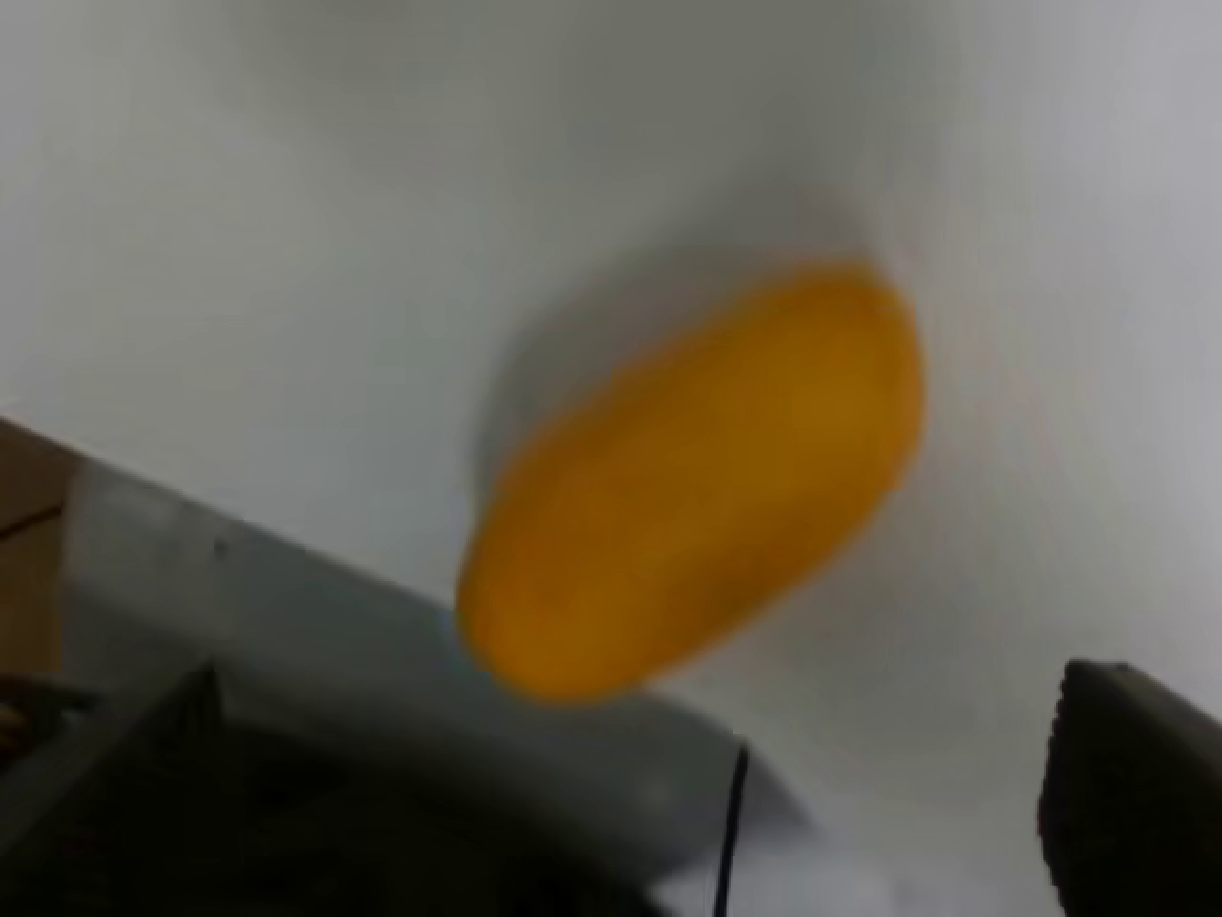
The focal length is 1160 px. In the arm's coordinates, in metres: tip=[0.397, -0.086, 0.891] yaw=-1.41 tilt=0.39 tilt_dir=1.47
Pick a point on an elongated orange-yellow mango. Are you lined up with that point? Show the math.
Elongated orange-yellow mango: at (663, 568)
Spot straight below the gripper: (852, 425)
Offset right in the image ≈ -0.036 m
Offset up in the image ≈ -0.032 m
Image right, in the arm's axes = (cos(yaw), sin(yaw)) = (cos(-1.41), sin(-1.41)) = (0.160, -0.987)
Image up, in the arm's axes = (-sin(yaw), cos(yaw)) = (0.987, 0.160)
Move = offset right × image right + offset up × image up = -0.036 × (0.160, -0.987) + (-0.032) × (0.987, 0.160) = (-0.037, 0.030) m
New position = tip + move = (0.397, -0.086) + (-0.037, 0.030) = (0.360, -0.056) m
Length of the move = √((-0.037)² + 0.030²) = 0.048 m
Lined up (within 0.02 m)? 0.048 ≥ 0.02, so no
